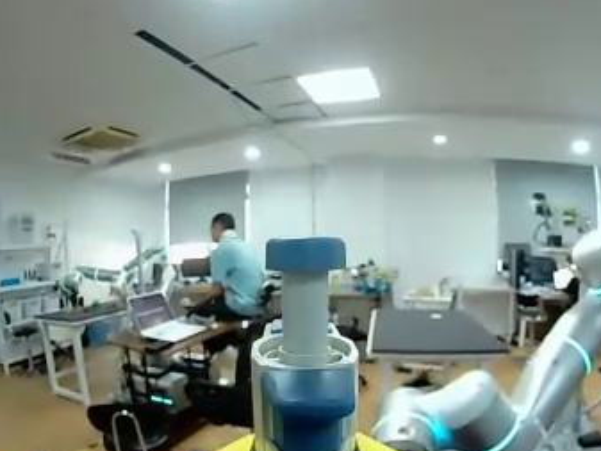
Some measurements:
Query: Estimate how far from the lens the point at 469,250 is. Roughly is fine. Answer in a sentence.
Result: The distance from the camera to the point at 469,250 is 16 ft.
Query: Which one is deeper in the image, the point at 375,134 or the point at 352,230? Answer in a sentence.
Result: Seen from the camera, of the point at 352,230 and the point at 375,134 the further one is the point at 352,230.
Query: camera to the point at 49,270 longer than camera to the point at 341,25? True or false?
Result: True.
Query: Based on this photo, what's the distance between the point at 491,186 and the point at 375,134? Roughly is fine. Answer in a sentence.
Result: The point at 491,186 and the point at 375,134 sit about 6 ft from each other.
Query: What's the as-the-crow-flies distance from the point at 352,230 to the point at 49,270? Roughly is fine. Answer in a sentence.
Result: The estimated distance from the point at 49,270 to the point at 352,230 is 14 ft.
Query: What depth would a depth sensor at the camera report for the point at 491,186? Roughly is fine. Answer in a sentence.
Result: In this image, the depth of the point at 491,186 is roughly 16 ft.
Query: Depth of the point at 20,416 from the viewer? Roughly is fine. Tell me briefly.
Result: The depth of the point at 20,416 is 7 ft.
